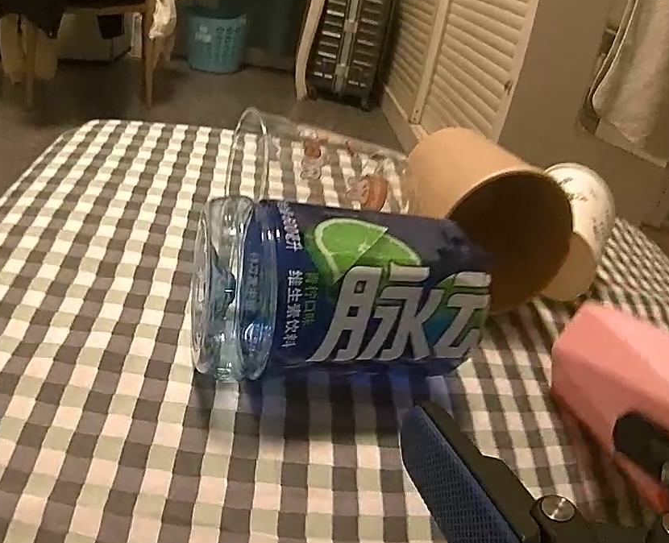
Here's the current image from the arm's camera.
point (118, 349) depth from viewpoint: 18.7 centimeters.
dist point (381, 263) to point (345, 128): 189.1 centimeters.
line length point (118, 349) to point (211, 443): 5.8 centimeters.
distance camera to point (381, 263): 17.3 centimeters.
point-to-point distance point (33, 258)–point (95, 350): 7.3 centimeters.
